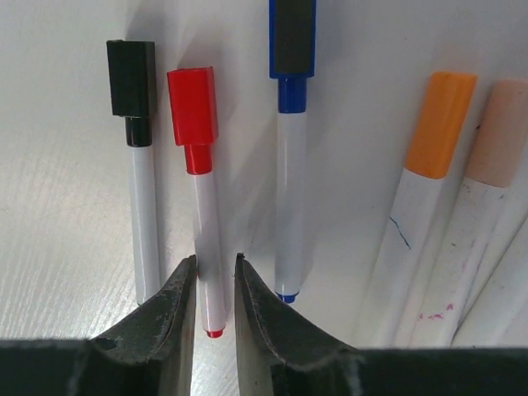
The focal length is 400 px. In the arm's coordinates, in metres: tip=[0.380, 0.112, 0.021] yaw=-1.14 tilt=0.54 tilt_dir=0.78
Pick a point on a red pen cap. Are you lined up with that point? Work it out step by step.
Red pen cap: pixel (191, 82)
Where the gripper would land: (217, 260)
Gap right in the picture ~ -0.007 m
Gap up in the picture ~ 0.065 m
Picture right, in the arm's axes = (cos(yaw), sin(yaw)) = (cos(-1.14), sin(-1.14)) = (0.418, -0.909)
Picture up, in the arm's axes = (-sin(yaw), cos(yaw)) = (0.909, 0.418)
Move = gap right * picture right + gap up * picture up = -0.007 * (0.418, -0.909) + 0.065 * (0.909, 0.418) = (0.056, 0.034) m
Goal = tip + move = (0.380, 0.112) + (0.056, 0.034) = (0.436, 0.146) m
Distance to move = sqrt(0.056**2 + 0.034**2) = 0.066 m
Lined up (within 0.02 m)? 0.066 >= 0.02, so no
